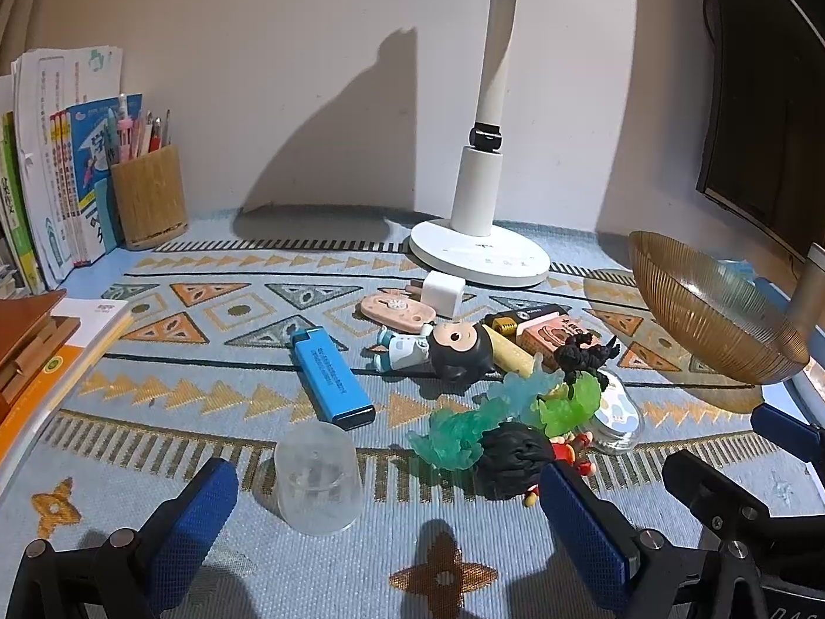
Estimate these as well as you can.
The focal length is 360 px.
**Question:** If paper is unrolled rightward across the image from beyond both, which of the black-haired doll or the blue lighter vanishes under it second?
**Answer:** the black-haired doll

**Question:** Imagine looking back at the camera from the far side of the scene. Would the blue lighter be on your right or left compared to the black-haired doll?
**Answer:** right

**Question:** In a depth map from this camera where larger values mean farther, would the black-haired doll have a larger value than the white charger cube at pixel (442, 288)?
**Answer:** no

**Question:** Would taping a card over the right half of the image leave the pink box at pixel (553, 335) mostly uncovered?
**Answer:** no

